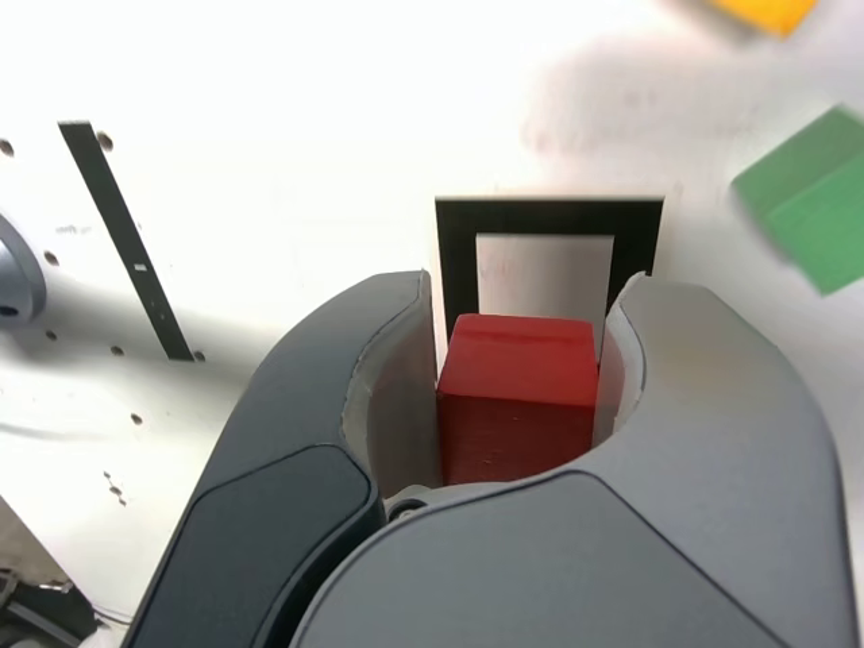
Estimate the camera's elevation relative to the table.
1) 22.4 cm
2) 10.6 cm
1
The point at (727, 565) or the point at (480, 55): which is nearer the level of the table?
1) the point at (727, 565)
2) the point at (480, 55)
2
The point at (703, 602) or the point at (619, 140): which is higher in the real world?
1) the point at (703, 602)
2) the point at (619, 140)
1
